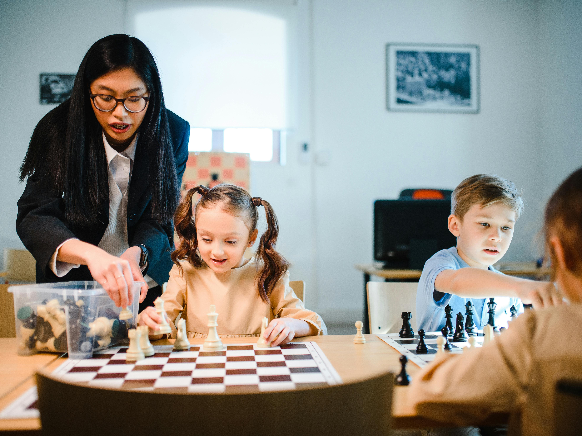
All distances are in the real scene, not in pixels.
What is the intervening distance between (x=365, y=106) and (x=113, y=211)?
142 inches

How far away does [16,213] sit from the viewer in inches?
187

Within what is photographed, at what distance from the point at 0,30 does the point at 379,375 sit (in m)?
5.41

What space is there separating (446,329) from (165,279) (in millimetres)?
1081

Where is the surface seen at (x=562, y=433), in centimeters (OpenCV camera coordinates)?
(38, 31, 65)

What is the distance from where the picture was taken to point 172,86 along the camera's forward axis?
4.64m

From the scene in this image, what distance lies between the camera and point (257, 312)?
178 cm

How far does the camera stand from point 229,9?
4.72 m

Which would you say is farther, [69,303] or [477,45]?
[477,45]

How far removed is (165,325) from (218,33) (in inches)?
156

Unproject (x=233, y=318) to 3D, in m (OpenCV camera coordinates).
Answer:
(-0.22, 0.38, 1.77)

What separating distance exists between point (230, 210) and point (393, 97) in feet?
11.9

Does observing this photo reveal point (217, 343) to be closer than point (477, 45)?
Yes

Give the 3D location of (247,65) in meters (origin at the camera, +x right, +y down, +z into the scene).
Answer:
(-0.44, -1.54, 4.70)

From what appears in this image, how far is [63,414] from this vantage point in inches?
26.0

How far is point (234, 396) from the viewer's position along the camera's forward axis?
0.62m

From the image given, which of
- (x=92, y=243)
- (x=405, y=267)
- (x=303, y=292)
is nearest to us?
(x=92, y=243)

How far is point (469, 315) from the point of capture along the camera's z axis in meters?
1.52

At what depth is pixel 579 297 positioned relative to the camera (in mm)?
818

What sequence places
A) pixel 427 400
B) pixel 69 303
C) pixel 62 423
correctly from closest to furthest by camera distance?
pixel 62 423 < pixel 427 400 < pixel 69 303

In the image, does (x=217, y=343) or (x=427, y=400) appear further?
(x=217, y=343)

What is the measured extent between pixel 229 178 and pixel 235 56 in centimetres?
127

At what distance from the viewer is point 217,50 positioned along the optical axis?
4.68 m
